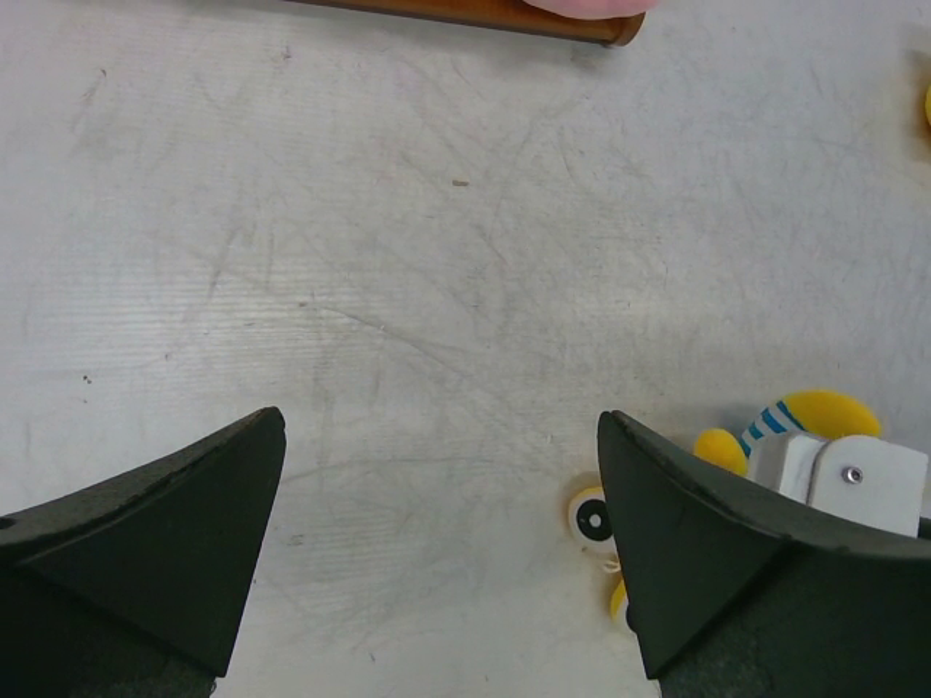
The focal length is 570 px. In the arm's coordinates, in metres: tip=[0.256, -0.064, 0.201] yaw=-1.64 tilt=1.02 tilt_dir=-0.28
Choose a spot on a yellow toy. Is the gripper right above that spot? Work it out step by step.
Yellow toy: pixel (832, 415)
Where the gripper would land: (354, 416)
Gap right in the image ≈ 0.273 m
Gap up in the image ≈ 0.003 m
Image right, in the arm's axes = (cos(yaw), sin(yaw)) = (cos(-1.64), sin(-1.64)) = (-0.069, -0.998)
Image up, in the arm's axes = (-sin(yaw), cos(yaw)) = (0.998, -0.069)
Move = gap right · image right + gap up · image up = 0.273 · (-0.069, -0.998) + 0.003 · (0.998, -0.069) = (-0.016, -0.273) m
Goal = tip + move = (0.256, -0.064) + (-0.016, -0.273) = (0.240, -0.337) m
Length of the move = √((-0.016)² + (-0.273)²) = 0.273 m
Lined up (within 0.02 m)? 0.273 ≥ 0.02, so no
